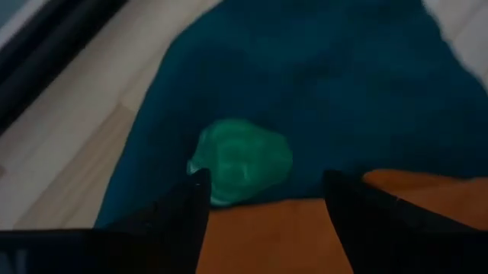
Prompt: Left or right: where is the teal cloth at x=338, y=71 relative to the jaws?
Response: Pretty sure it's right.

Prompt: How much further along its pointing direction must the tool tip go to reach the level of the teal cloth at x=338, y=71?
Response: Still 3 inches.

